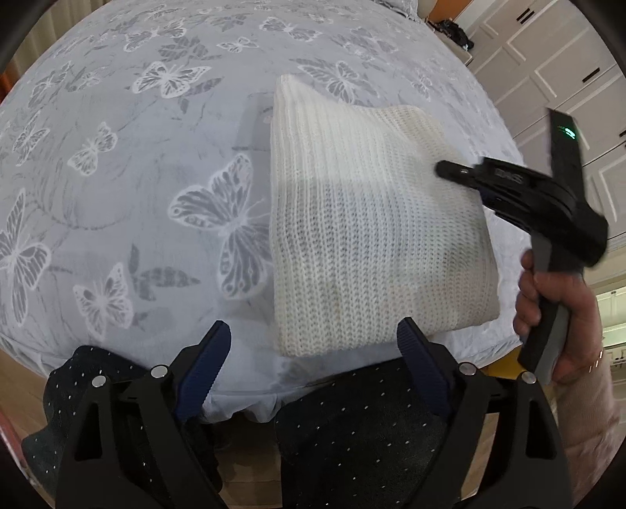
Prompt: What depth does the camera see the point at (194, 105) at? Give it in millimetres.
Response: approximately 219 mm

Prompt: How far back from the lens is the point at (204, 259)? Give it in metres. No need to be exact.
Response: approximately 0.19 m

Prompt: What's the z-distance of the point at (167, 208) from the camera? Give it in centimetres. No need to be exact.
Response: approximately 19 cm

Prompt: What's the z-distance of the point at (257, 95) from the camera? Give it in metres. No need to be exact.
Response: approximately 0.25 m

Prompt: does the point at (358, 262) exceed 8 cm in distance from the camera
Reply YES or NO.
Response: YES

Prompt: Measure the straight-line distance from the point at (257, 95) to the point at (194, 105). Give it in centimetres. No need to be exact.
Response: approximately 8 cm

